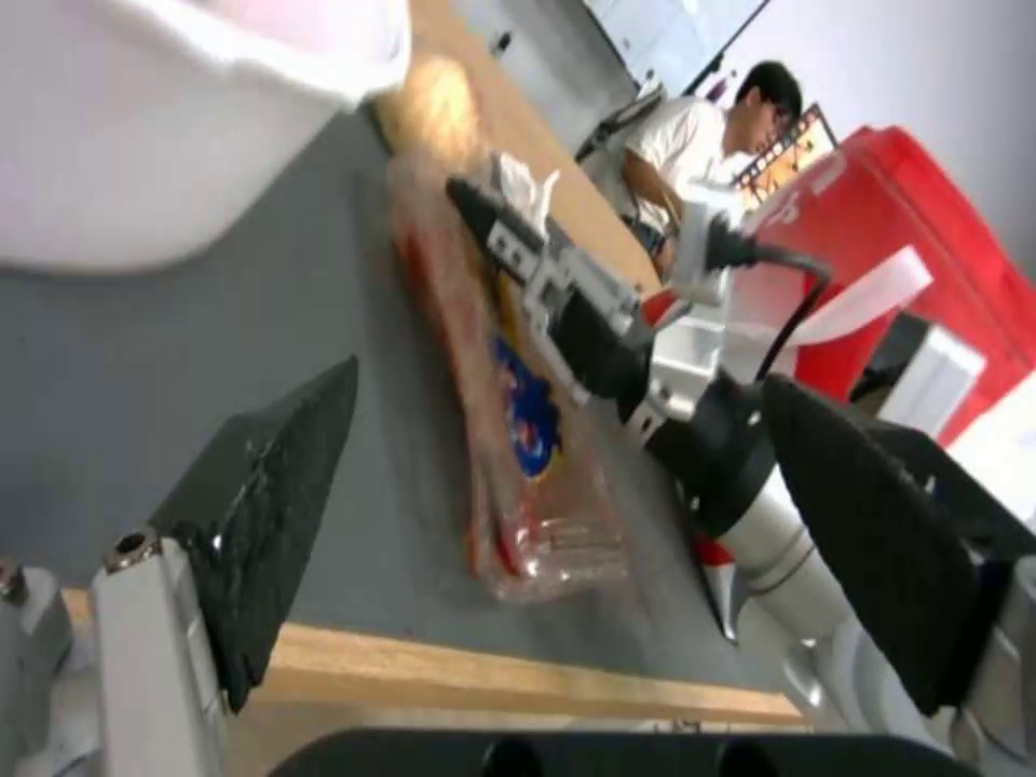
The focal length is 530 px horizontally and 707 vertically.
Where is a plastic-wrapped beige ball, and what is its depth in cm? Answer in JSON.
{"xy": [433, 114], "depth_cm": 33.0}
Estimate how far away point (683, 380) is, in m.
0.236
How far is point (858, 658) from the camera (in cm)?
21.6
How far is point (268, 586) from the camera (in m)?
0.092
